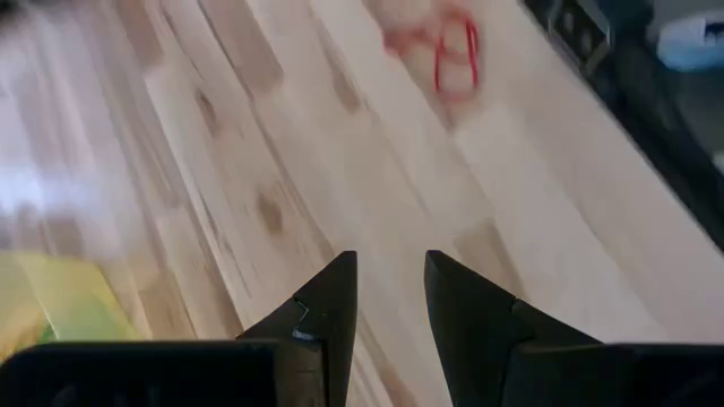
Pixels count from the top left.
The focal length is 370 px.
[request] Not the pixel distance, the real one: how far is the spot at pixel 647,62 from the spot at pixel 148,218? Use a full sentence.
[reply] In the real scene, the spot at pixel 647,62 and the spot at pixel 148,218 are separated by 412 millimeters, point to point.
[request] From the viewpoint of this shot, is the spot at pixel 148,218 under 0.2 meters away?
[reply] no
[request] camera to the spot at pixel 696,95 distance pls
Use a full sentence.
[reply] From where the picture was taken, the spot at pixel 696,95 is about 222 millimeters away.
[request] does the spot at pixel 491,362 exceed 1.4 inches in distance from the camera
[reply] yes
